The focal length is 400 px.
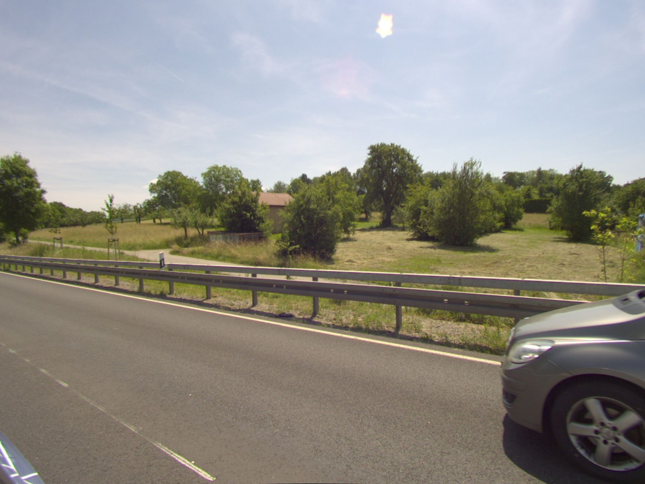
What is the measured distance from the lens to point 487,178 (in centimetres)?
3762

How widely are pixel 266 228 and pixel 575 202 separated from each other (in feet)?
110

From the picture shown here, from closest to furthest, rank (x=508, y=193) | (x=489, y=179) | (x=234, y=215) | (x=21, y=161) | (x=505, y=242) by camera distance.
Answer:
1. (x=234, y=215)
2. (x=489, y=179)
3. (x=505, y=242)
4. (x=21, y=161)
5. (x=508, y=193)

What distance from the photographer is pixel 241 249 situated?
3039cm

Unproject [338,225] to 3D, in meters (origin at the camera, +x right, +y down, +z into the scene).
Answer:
(1.15, -1.13, 28.47)

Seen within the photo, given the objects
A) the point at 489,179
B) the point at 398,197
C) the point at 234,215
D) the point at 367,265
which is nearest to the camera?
the point at 367,265

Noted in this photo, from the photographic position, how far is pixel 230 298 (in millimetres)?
11521

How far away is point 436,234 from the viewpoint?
127 feet

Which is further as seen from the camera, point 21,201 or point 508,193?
point 508,193

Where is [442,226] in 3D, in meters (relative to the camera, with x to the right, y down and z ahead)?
(11.06, -1.38, 37.38)

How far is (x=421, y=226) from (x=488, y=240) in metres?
8.29

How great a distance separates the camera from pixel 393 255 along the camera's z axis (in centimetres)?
3170

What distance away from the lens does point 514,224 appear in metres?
65.4

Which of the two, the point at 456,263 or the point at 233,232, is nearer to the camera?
the point at 456,263

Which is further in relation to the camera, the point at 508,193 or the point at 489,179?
the point at 508,193

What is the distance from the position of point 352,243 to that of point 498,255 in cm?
1549

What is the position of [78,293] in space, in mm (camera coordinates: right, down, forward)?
(-8192, 1690, 13409)

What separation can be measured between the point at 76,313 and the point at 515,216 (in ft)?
219

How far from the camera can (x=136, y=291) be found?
13888 mm

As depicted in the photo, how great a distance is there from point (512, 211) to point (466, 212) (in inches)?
1301

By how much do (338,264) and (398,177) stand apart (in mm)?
45070

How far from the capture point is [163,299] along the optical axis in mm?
11564

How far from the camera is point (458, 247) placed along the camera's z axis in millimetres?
37085
